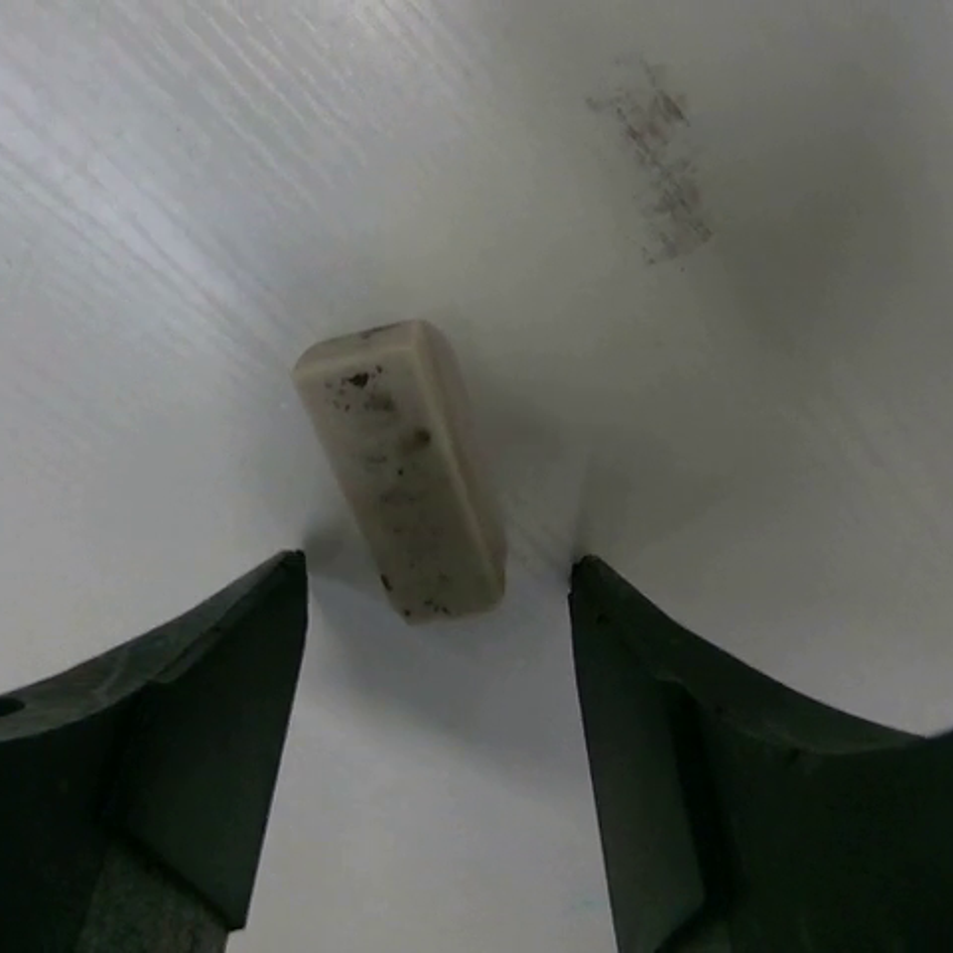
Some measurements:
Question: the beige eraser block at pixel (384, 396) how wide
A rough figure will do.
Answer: 2 cm.

